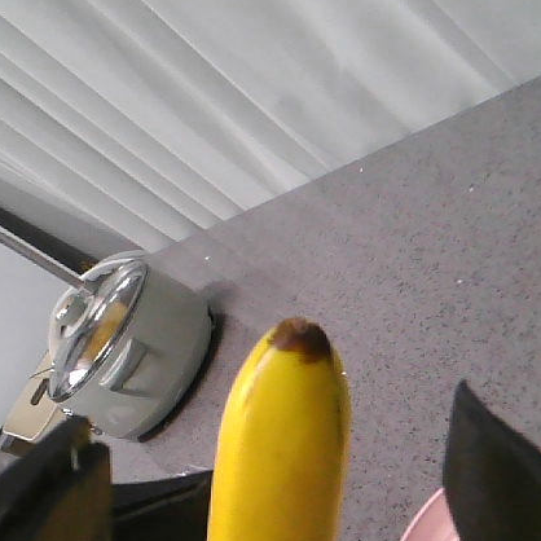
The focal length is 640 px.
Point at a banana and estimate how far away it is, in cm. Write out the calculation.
Position in the image: (285, 423)
Endpoints: (216, 451), (344, 469)
Apparent span = sqrt((344 - 216)^2 + (469 - 451)^2) = 129 px
Actual span: about 3.6 cm
Distance from the camera = focal length * actual span / apparent span = 640 * 3.6 / 129 = 17.9 cm
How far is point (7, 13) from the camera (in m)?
0.932
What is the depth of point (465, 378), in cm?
50.5
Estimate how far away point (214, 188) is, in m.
1.137
